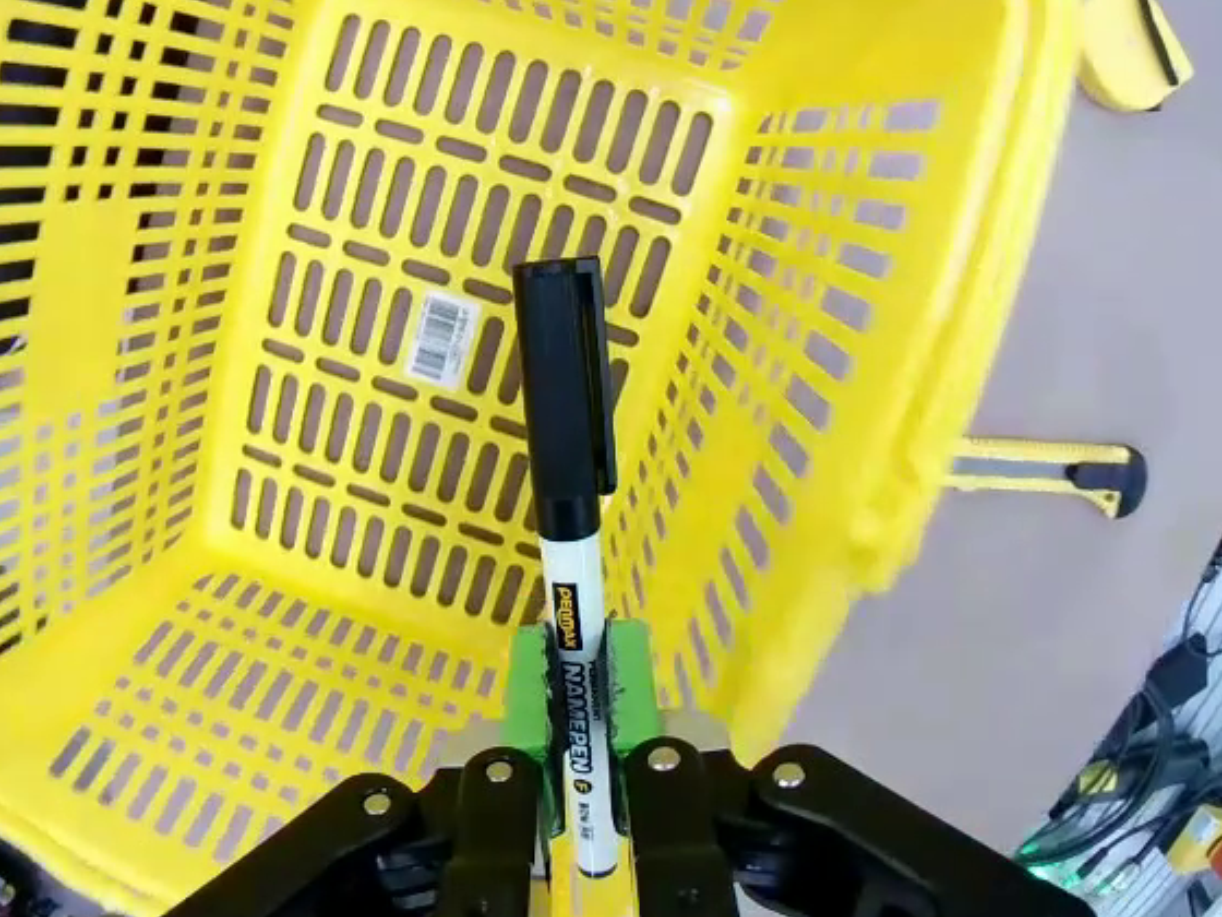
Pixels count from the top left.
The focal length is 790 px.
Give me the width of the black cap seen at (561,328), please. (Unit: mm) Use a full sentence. The black cap seen at (561,328) is roughly 14 millimetres across.
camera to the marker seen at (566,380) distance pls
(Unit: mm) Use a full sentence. Measured from the camera, the marker seen at (566,380) is 131 millimetres away.
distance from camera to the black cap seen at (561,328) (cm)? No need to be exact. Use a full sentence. The black cap seen at (561,328) lies at roughly 13 centimetres from the camera.
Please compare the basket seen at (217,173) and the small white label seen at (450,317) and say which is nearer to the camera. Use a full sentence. Depth-wise, of the basket seen at (217,173) and the small white label seen at (450,317), the nearer is the basket.
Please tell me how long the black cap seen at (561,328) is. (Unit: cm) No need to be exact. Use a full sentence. The true length of the black cap seen at (561,328), not its pixel size, is 5 centimetres.
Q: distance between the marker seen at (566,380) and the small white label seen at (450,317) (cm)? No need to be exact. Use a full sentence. The segment joining the marker seen at (566,380) and the small white label seen at (450,317) has a length of 21 centimetres.
